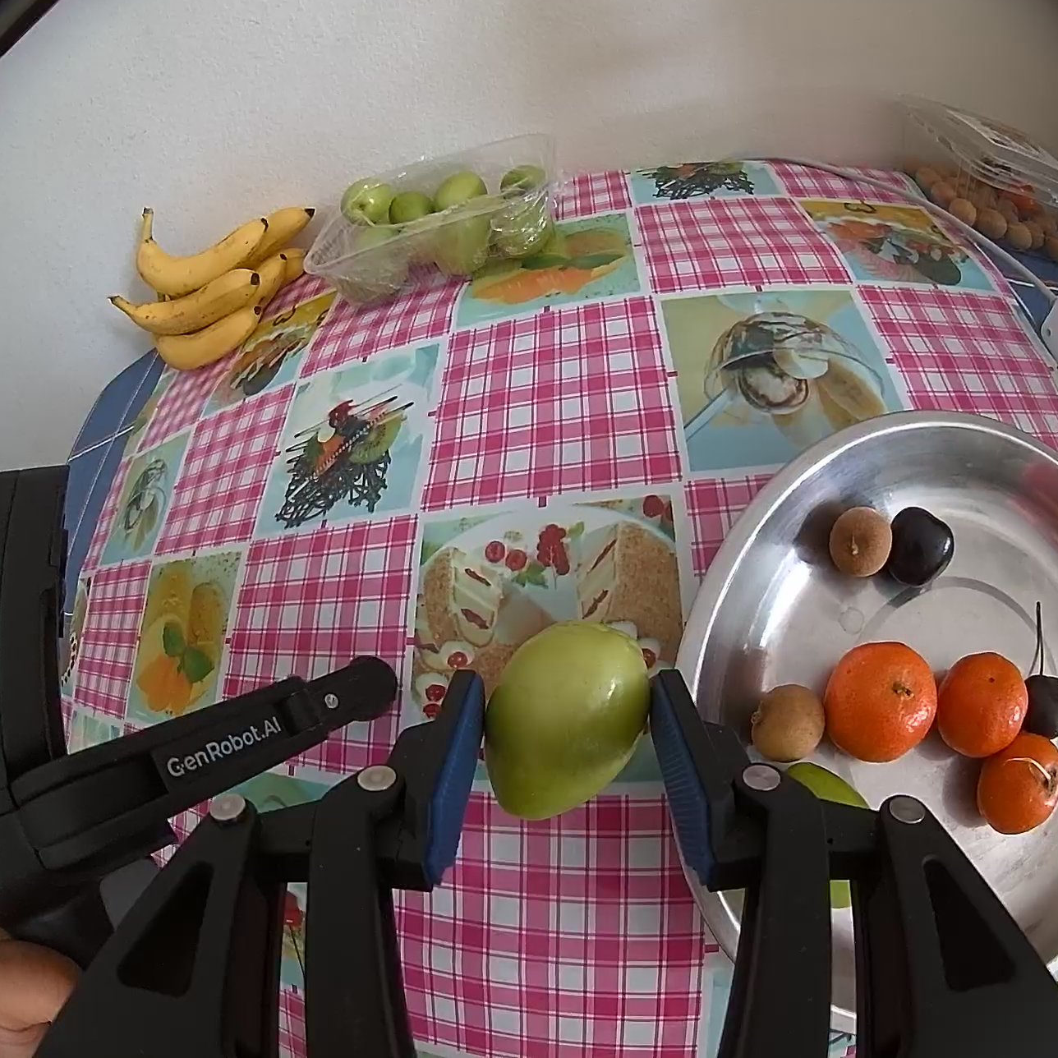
Please check if the green fruit at (571, 700)'s width goes beyond 1 inch. Write 1 for yes and 0 for no.

1

From this vantage point, how far off is the brown fruit at (858, 536)? Measure in inches. No need to be exact. Don't use digits.

Six inches.

